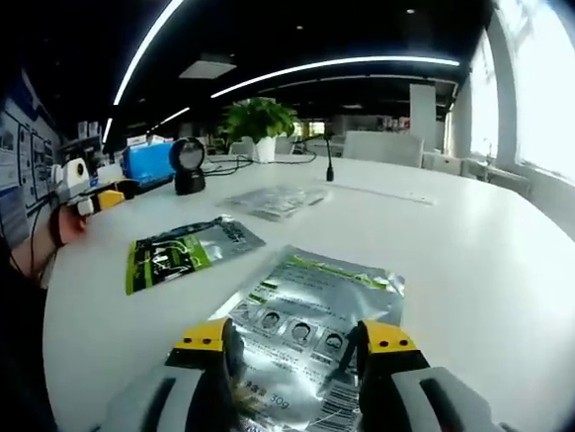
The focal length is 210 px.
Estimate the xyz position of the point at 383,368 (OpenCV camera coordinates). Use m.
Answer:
(0.034, 0.056, 0.056)

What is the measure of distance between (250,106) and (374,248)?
853 mm

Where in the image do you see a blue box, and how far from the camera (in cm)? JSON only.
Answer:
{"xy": [149, 162], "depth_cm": 63.9}

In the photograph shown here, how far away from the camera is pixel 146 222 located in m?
0.315

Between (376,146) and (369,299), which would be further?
(376,146)

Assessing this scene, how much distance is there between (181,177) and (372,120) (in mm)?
5751

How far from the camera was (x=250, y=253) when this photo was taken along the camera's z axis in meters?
0.215

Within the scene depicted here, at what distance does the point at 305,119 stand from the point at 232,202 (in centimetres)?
585.0

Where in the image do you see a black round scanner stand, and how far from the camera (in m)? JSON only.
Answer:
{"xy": [187, 164], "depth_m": 0.446}

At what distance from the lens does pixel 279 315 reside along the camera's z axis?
131mm

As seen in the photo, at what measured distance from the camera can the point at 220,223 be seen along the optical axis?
0.277 m

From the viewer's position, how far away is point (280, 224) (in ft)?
0.916

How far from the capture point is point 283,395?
0.254 ft

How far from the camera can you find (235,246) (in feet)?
0.743

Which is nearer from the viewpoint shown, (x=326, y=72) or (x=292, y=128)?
(x=292, y=128)

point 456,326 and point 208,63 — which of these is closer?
point 456,326

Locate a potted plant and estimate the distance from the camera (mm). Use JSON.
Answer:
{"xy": [259, 122], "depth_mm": 833}

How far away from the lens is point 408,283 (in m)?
0.152

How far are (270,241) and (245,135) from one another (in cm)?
76.2

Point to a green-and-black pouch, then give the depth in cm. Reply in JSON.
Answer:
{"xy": [185, 252], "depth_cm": 21.1}

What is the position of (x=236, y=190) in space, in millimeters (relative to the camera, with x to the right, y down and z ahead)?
(-116, -59, 468)

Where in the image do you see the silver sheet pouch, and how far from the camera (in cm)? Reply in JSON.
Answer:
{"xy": [306, 344], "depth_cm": 10.7}

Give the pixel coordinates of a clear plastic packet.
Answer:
[277,202]
